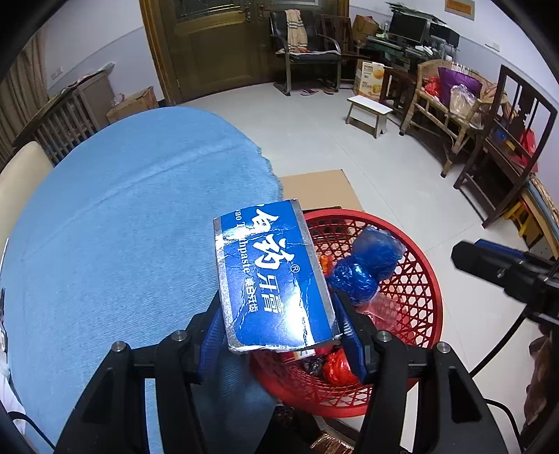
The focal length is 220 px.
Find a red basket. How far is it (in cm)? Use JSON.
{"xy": [334, 229], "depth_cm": 28.2}
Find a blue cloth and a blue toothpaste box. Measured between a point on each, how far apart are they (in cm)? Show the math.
Blue cloth: pixel (111, 253), depth ≈ 19.4 cm
Blue toothpaste box: pixel (276, 305), depth ≈ 9.8 cm
Difference in the image plane ≈ 19.3 cm
Depth difference = 19.4 - 9.8 = 9.6 cm
Straight-line distance = sqrt(difference in the image plane^2 + depth difference^2) = sqrt(19.3^2 + 9.6^2) = 21.6 cm
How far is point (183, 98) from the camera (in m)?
1.891
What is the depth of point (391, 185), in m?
1.059
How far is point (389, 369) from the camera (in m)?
0.056
